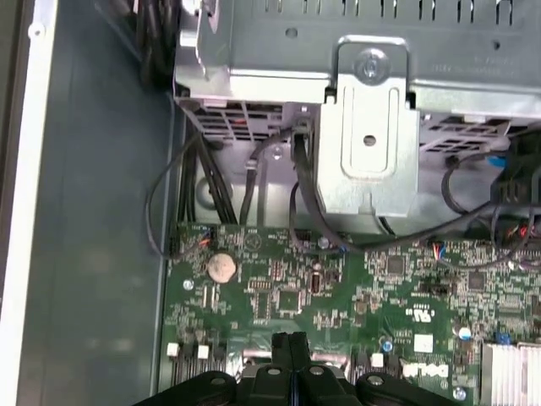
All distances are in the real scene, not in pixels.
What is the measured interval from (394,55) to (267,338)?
0.638 feet

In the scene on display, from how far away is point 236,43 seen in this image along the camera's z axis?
0.543 feet

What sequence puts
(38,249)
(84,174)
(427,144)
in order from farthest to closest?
1. (427,144)
2. (84,174)
3. (38,249)

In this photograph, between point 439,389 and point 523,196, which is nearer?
point 523,196

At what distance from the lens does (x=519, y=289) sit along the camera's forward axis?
0.238m

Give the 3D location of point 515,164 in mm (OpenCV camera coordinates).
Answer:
(138, -24, 187)

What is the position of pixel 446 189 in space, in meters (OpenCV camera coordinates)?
(0.122, -0.012, 0.228)

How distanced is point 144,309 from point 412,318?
0.184 metres

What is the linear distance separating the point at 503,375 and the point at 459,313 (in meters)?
0.047

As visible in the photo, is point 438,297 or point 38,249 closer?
point 38,249

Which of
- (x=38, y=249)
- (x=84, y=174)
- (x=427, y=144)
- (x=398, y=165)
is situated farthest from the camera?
(x=427, y=144)

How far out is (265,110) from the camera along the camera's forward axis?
0.182 metres

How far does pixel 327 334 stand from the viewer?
0.238 m

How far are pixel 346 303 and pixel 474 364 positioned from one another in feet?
0.331

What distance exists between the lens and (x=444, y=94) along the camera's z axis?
164mm

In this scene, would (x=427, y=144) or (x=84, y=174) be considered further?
(x=427, y=144)

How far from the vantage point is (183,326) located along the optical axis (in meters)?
0.240

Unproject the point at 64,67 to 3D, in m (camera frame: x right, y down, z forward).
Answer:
(-0.075, -0.052, 0.122)

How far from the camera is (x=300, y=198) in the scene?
25.8cm

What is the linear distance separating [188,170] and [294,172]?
8.2cm

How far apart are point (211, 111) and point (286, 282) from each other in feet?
0.419

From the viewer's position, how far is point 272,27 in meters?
0.166

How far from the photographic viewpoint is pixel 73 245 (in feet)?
0.437
